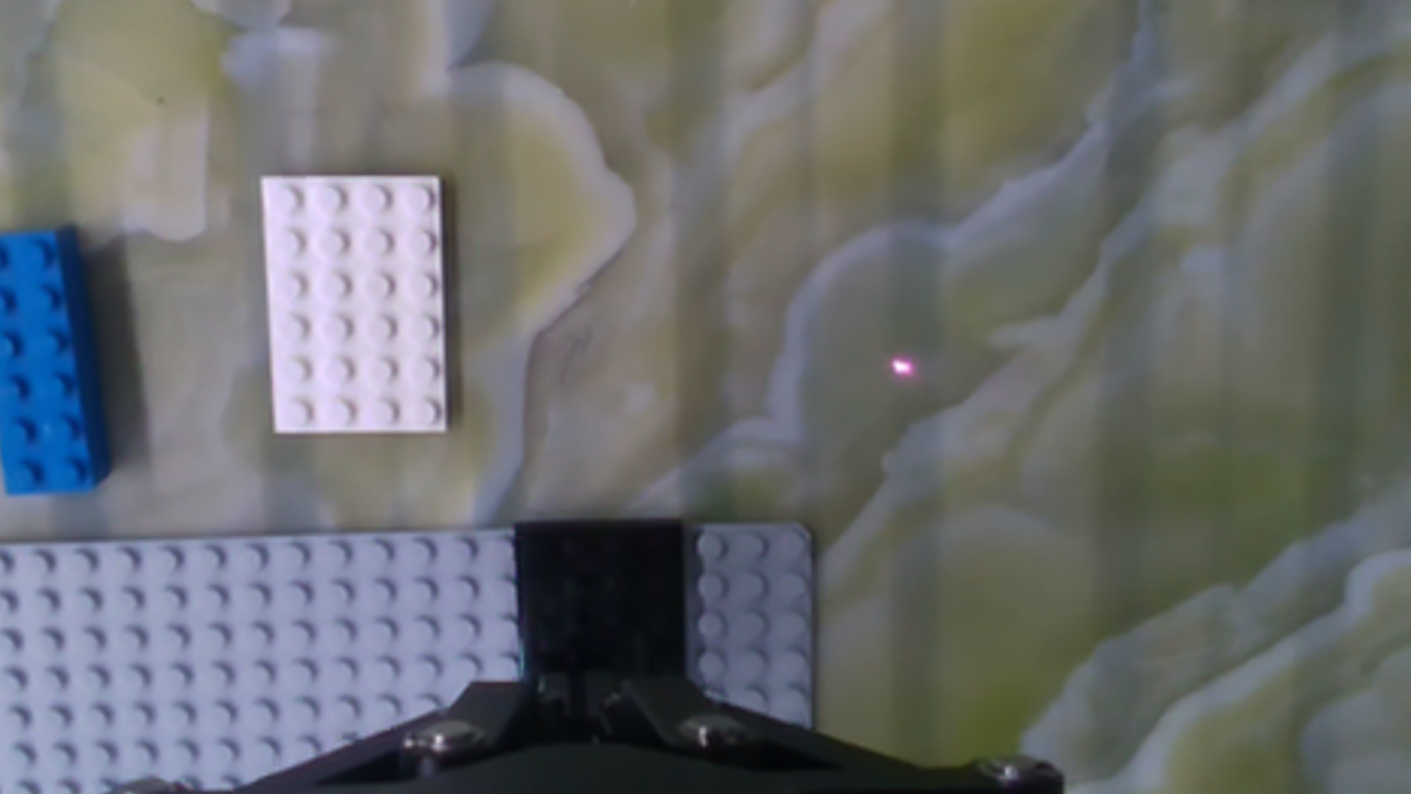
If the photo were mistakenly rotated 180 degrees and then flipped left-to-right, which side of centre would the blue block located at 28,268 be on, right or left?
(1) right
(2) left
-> 2
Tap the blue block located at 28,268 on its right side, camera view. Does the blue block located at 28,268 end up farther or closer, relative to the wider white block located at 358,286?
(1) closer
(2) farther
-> 2
